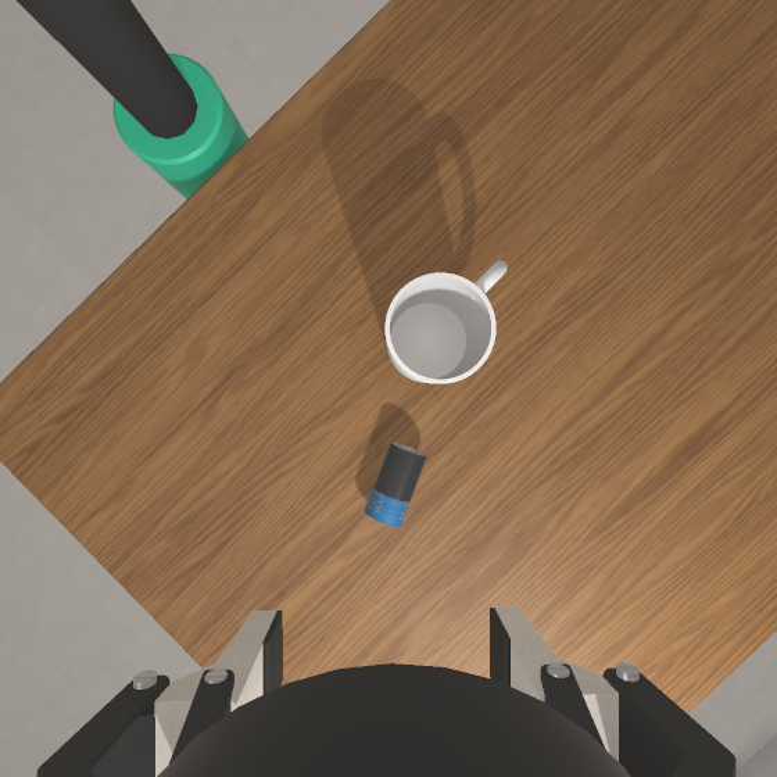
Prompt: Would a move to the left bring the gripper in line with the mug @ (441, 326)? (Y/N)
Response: N

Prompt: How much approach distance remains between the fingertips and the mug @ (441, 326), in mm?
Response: ~276 millimeters

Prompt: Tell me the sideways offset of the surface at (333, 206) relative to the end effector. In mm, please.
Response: 42 millimeters left

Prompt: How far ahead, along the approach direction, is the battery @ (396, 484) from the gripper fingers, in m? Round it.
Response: ~0.25 meters

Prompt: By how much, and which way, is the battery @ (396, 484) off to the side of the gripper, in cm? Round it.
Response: 1 centimeter right

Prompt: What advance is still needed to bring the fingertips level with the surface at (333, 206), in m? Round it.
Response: ~0.28 meters

